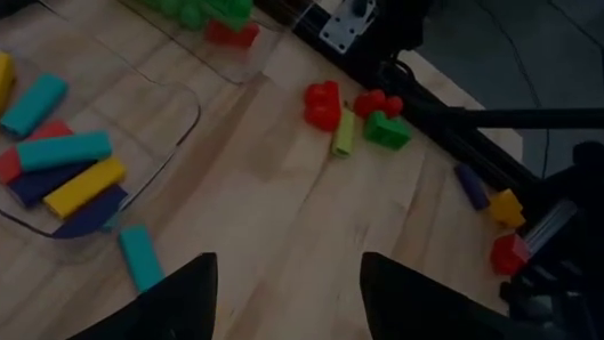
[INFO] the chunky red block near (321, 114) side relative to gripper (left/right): right
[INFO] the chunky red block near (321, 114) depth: 49.5 centimeters
